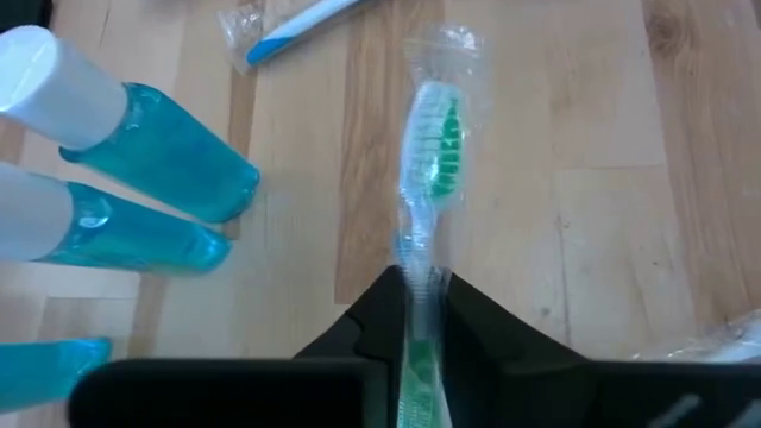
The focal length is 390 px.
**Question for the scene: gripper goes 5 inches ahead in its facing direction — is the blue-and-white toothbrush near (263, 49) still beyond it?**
no

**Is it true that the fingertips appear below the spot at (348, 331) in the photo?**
no

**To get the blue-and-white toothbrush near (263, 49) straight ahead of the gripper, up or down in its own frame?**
up

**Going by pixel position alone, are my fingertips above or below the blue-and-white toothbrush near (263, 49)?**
below

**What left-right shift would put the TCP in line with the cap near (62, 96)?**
left: 3.3 inches

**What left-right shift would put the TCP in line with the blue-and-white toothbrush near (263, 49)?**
left: 2.6 inches

